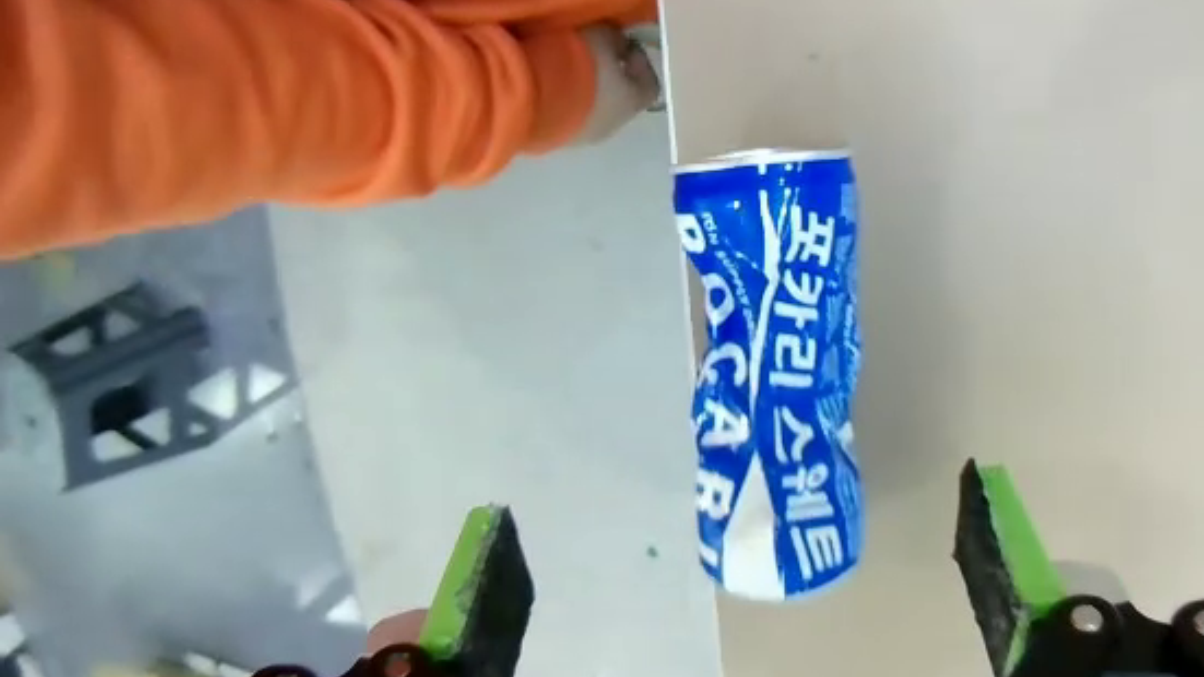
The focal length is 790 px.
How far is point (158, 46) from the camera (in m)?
0.22
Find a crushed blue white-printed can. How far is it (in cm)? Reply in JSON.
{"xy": [770, 402], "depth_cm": 21.2}
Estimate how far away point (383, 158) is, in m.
0.32
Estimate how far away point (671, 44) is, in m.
0.24
